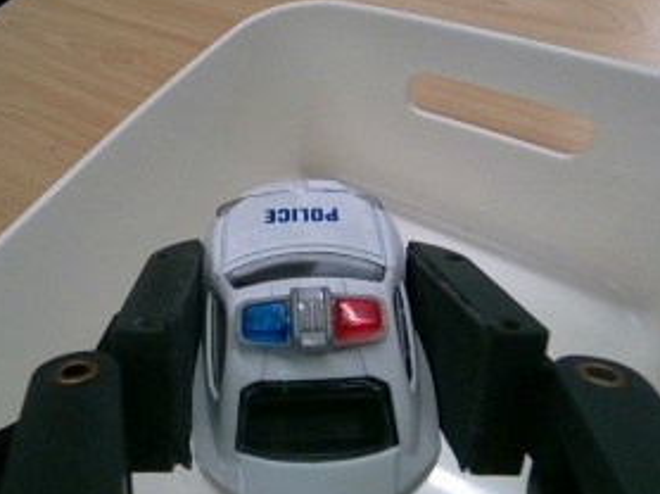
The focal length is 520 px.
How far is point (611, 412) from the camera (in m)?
0.061
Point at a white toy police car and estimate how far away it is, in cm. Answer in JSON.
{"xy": [314, 433], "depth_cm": 7.8}
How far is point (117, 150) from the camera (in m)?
0.181
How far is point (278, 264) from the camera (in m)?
0.088
